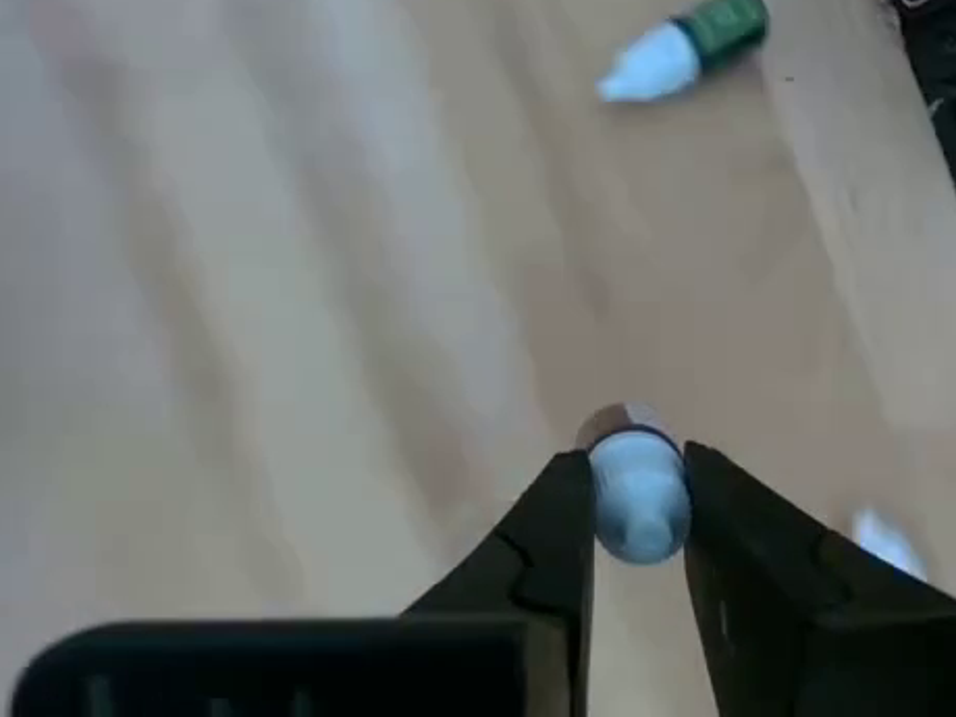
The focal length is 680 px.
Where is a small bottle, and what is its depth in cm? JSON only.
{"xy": [701, 40], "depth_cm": 17.8}
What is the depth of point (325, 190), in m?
0.19
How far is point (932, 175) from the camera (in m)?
0.20
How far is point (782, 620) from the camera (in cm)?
6.2
